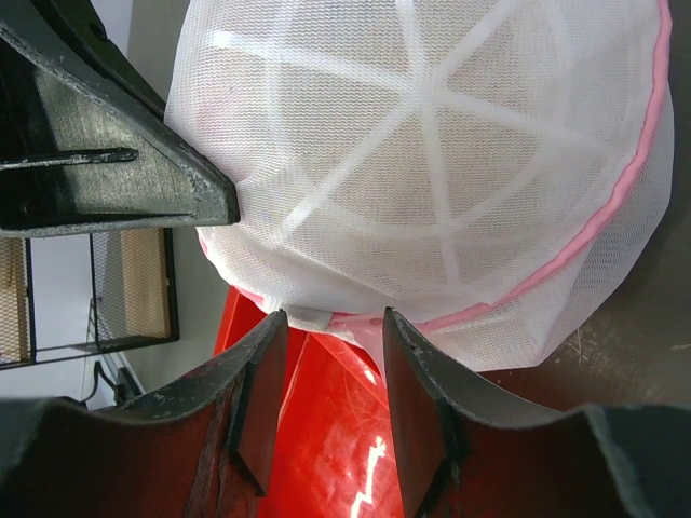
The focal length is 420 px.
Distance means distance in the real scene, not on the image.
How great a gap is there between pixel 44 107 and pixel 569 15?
160 mm

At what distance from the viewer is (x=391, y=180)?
0.131m

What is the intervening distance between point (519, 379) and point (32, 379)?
0.956 meters

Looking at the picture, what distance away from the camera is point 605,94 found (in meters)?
0.128

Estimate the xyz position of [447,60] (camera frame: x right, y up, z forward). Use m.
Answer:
(0.028, 0.055, 0.115)

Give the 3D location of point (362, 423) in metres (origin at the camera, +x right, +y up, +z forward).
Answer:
(0.012, -0.119, 0.311)

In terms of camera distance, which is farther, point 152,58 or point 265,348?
point 152,58

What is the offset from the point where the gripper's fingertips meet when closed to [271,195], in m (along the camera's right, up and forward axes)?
(-0.020, 0.041, -0.015)

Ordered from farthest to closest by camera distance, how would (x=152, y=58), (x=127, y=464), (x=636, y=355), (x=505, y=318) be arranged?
(x=152, y=58) → (x=636, y=355) → (x=505, y=318) → (x=127, y=464)

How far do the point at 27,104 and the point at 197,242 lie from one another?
1.238ft

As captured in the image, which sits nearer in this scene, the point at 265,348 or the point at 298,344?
the point at 265,348

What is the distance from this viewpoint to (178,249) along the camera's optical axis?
21.15 inches

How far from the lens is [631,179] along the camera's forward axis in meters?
0.141

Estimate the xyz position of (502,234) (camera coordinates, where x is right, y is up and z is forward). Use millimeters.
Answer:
(53, 9, 142)

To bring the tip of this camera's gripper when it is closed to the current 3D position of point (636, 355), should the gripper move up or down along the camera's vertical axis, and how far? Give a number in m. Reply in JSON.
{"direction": "down", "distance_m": 0.022}

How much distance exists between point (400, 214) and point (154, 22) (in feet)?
1.977

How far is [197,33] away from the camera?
12.3 cm

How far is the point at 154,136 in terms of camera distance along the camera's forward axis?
128mm

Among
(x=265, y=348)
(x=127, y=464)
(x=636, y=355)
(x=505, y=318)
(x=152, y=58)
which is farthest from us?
(x=152, y=58)

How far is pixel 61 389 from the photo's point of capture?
2.877 feet

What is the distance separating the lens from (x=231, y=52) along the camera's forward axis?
4.79 inches

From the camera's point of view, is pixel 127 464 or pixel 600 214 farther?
pixel 600 214

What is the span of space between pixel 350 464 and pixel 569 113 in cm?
28.6

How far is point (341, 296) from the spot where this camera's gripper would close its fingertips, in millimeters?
9

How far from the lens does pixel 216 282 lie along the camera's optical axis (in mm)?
470

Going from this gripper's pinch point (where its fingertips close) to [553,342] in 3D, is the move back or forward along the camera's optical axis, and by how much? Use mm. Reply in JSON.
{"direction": "forward", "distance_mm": 19}

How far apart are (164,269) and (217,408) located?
0.519m
